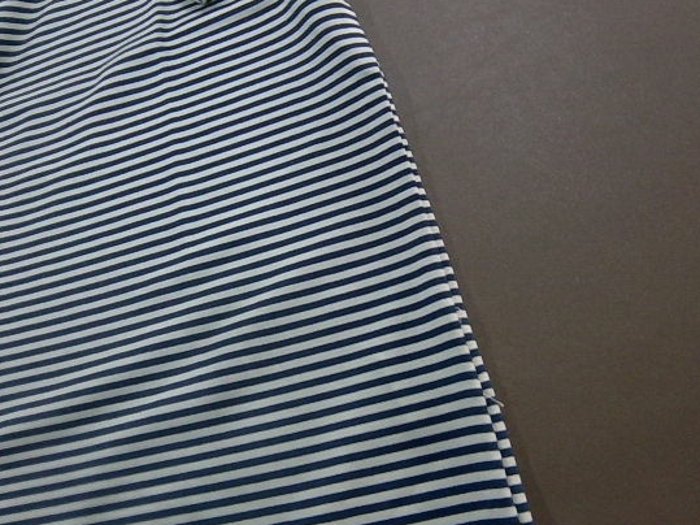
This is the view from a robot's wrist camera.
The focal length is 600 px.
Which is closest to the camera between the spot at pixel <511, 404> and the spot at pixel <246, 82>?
the spot at pixel <511, 404>
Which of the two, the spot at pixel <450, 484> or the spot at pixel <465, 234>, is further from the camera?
the spot at pixel <465, 234>
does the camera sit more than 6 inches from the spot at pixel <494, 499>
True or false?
true
